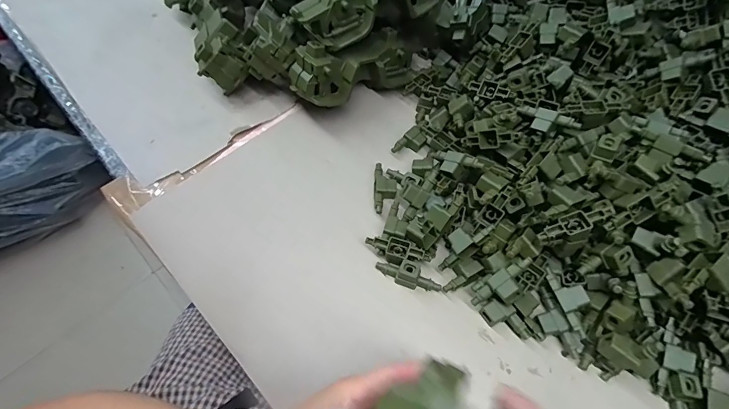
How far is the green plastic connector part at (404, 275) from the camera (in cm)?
38.7
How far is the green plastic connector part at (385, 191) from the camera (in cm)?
44.4
